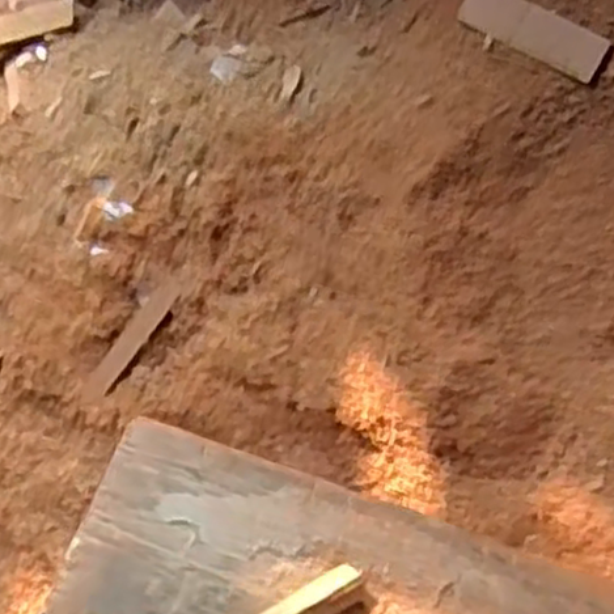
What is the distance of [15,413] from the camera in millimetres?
1233

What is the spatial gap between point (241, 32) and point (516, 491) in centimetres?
64.4

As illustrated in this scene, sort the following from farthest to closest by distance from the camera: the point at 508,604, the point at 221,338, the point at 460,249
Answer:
the point at 221,338 → the point at 460,249 → the point at 508,604

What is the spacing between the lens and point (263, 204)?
1087 millimetres

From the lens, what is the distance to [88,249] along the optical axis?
119.2cm

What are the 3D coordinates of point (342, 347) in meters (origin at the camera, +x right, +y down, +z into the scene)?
(0.037, 0.042, 1.013)

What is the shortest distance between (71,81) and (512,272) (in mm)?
716

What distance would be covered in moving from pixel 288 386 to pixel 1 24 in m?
0.912

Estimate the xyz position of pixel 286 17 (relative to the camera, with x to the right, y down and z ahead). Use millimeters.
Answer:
(-24, -343, 1174)

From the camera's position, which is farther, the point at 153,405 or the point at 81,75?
the point at 81,75

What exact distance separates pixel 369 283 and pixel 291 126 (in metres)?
0.207

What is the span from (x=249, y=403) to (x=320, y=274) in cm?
16.9

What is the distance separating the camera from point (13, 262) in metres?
1.281

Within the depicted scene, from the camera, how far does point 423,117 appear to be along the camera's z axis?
3.287ft

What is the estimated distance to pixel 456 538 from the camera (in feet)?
2.112

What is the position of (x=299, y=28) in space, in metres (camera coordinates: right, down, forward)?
(-0.008, -0.327, 1.160)

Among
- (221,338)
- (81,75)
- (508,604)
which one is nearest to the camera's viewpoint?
(508,604)

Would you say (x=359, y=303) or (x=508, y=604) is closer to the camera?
(x=508, y=604)

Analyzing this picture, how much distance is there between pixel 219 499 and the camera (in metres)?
0.667

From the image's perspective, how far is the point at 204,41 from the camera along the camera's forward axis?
1235 millimetres

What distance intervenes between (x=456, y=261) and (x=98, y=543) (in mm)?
462

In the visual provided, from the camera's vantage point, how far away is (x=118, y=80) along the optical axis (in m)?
1.294

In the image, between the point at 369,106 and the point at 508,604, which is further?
the point at 369,106
